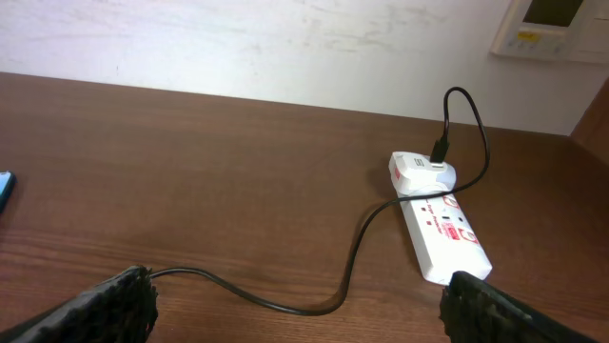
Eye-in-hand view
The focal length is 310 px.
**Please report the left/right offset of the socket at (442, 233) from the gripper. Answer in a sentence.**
The left/right displacement of the socket at (442, 233) relative to the tool tip is 0.144 m right.

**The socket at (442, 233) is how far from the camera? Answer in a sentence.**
Judging by eye, the socket at (442, 233) is 0.317 m from the camera.

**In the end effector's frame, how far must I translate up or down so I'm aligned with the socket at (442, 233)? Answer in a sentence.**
The up/down move of the end effector in its own frame that lines it up with the socket at (442, 233) is 0.120 m down.

